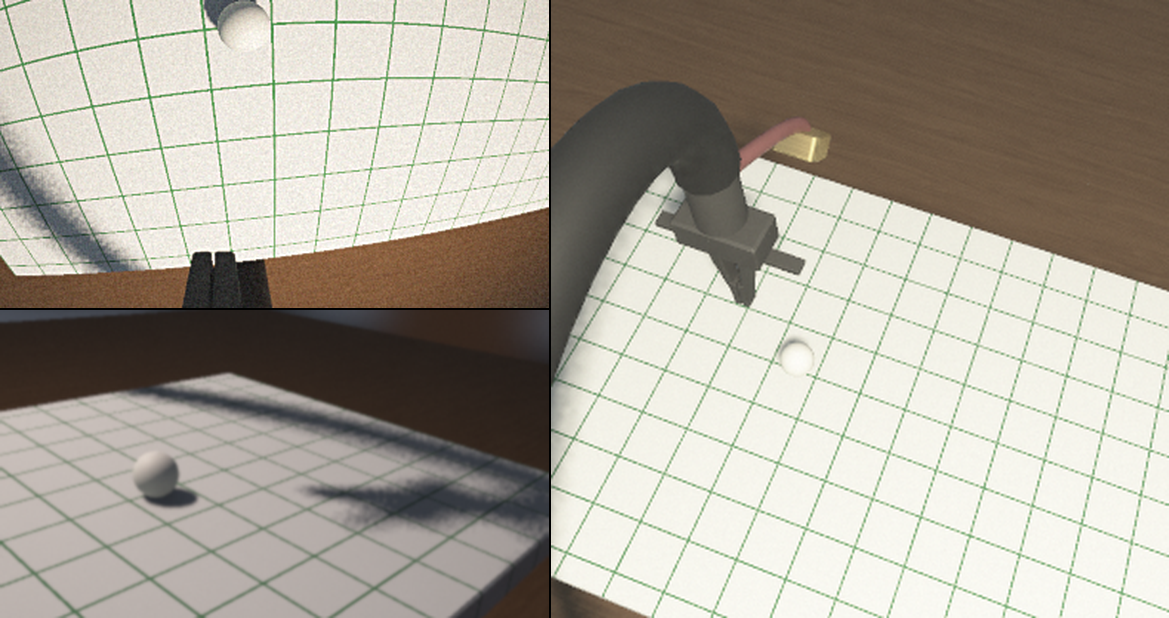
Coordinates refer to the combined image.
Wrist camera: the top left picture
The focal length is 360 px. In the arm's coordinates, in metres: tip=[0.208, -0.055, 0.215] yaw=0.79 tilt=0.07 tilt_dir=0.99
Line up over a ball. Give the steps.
Ball: pixel (242, 25)
Where the gripper would land: (205, 65)
Offset right in the image: about 0.028 m
Offset up in the image: about 0.043 m
Image right, in the arm's axes = (cos(yaw), sin(yaw)) = (cos(0.79), sin(0.79)) = (0.704, 0.710)
Image up, in the arm's axes = (-sin(yaw), cos(yaw)) = (-0.710, 0.704)
Move = offset right * image right + offset up * image up = 0.028 * (0.704, 0.710) + 0.043 * (-0.710, 0.704) = (-0.011, 0.050) m
Goal = tip + move = (0.208, -0.055) + (-0.011, 0.050) = (0.197, -0.005) m
Distance to move = sqrt((-0.011)^2 + 0.050^2) = 0.051 m
Lined up to begin with (within 0.02 m)? 0.051 >= 0.02, so no
